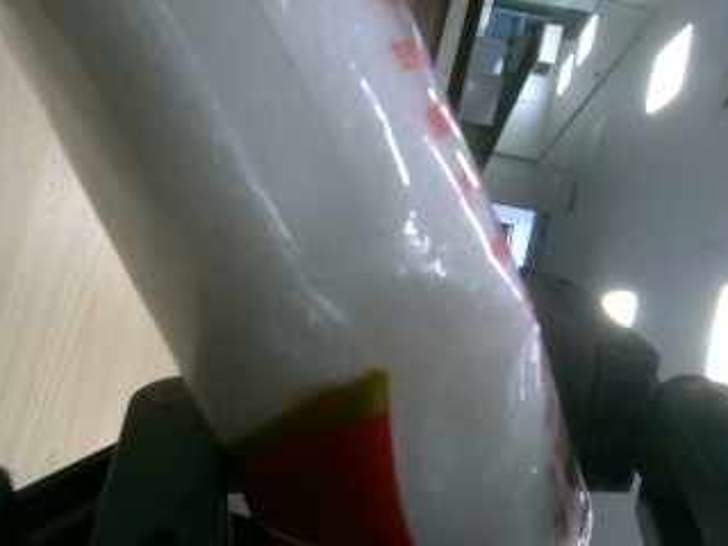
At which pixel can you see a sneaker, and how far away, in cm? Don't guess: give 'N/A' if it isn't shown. N/A
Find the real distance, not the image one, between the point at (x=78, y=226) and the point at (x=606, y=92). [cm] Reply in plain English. The distance is about 399.6 cm.
